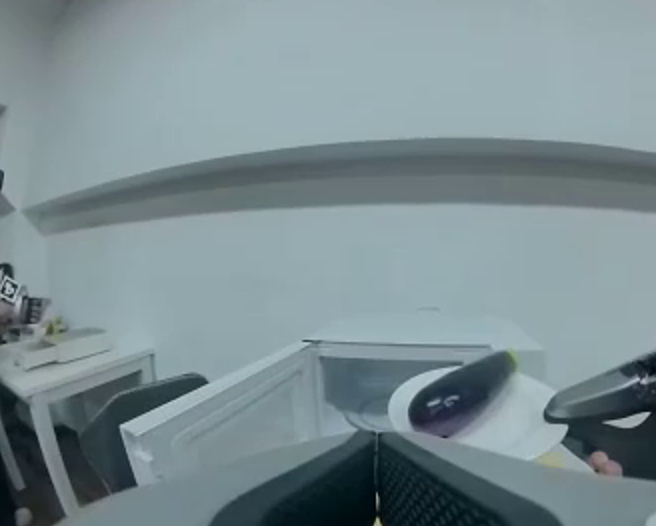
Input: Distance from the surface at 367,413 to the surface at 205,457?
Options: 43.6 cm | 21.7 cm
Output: 43.6 cm
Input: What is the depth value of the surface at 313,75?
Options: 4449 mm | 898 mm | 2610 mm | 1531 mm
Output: 898 mm
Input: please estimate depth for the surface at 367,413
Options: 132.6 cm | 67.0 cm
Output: 67.0 cm
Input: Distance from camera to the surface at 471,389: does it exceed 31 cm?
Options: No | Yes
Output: No
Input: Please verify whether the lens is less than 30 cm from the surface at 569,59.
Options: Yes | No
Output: No
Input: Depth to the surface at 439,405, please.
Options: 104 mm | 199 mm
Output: 199 mm
